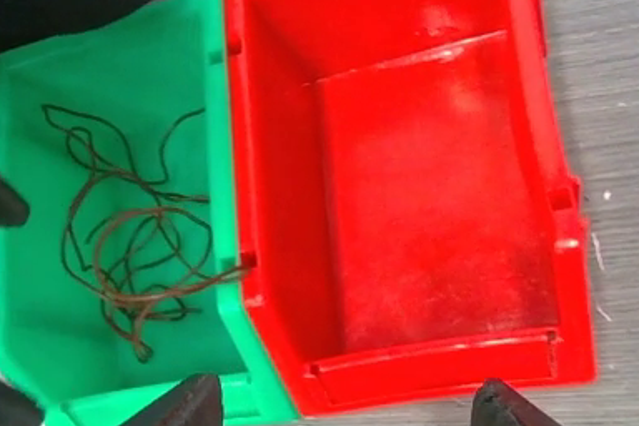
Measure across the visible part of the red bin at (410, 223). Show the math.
True span ≈ 11.8 cm
Edges: (237, 176), (559, 136)
Apparent span = sqrt((559 - 237)^2 + (176 - 136)^2) = 324 px
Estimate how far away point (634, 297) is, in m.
0.30
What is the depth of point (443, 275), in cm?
32.2
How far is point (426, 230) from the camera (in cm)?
32.8
